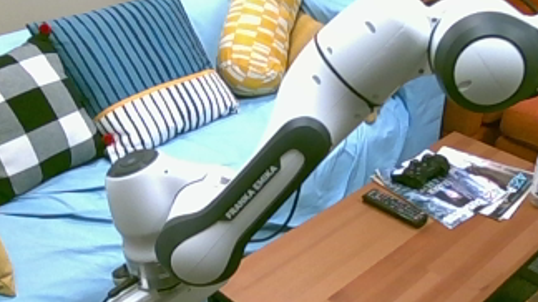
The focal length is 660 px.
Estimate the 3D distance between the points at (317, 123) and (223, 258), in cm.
19.2
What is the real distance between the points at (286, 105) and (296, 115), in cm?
2.0
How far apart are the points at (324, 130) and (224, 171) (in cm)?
18.8
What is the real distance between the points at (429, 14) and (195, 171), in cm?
34.9
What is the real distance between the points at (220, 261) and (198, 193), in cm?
9.8
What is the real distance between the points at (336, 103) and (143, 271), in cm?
35.6
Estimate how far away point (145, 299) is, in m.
0.894
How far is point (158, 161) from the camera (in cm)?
82.6
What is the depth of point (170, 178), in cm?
83.0
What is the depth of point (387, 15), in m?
0.705
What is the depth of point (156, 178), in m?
0.821
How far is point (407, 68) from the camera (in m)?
0.739
